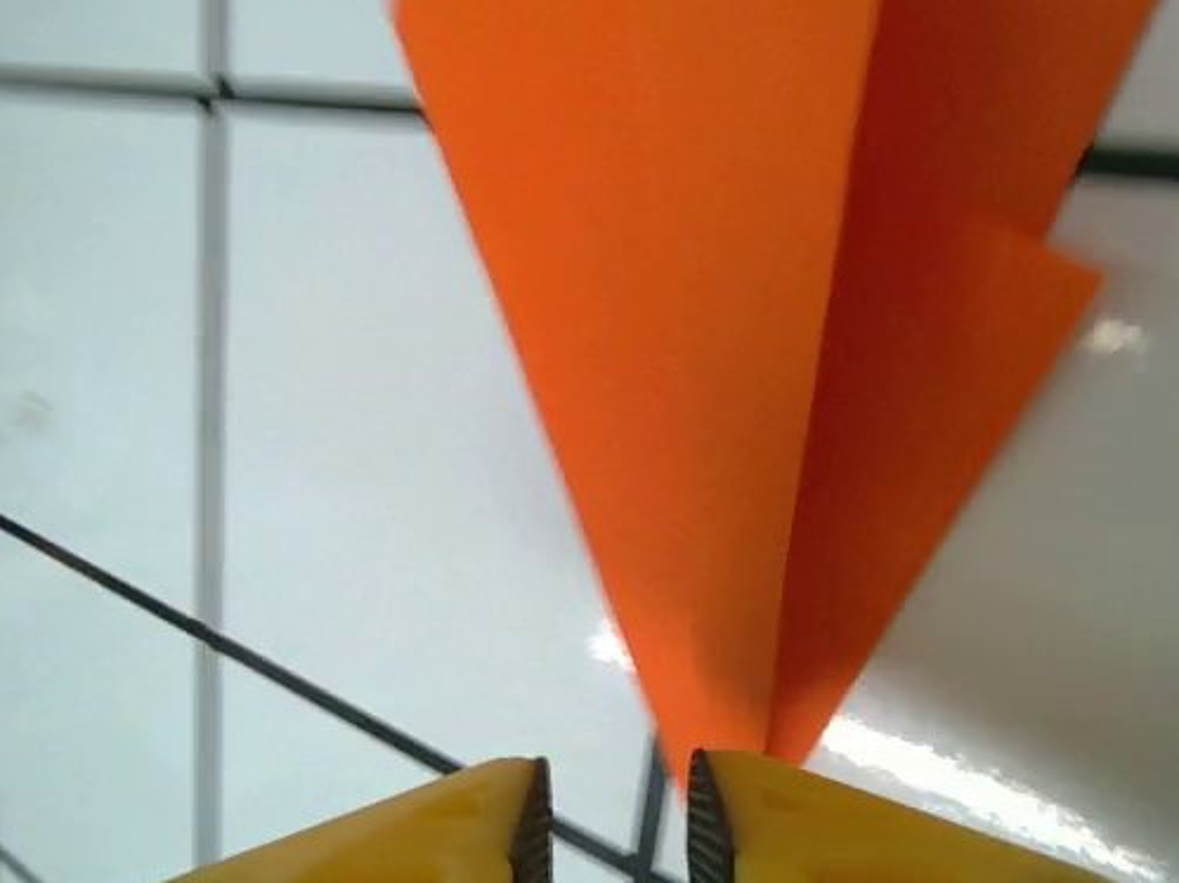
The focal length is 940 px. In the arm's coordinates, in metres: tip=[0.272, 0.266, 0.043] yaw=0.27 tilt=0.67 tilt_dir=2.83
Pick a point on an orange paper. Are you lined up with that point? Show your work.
Orange paper: pixel (761, 131)
Going straight down, the gripper lands at: (751, 704)
Offset right in the picture ~ 0.003 m
Offset up in the picture ~ 0.069 m
Picture right, in the arm's axes = (cos(yaw), sin(yaw)) = (cos(0.27), sin(0.27)) = (0.964, 0.267)
Picture up, in the arm's axes = (-sin(yaw), cos(yaw)) = (-0.267, 0.964)
Move = offset right * picture right + offset up * picture up = 0.003 * (0.964, 0.267) + 0.069 * (-0.267, 0.964) = (-0.016, 0.067) m
Goal = tip + move = (0.272, 0.266) + (-0.016, 0.067) = (0.256, 0.333) m
Distance to move = sqrt((-0.016)**2 + 0.067**2) = 0.069 m
Lined up (within 0.02 m)? 0.069 >= 0.02, so no
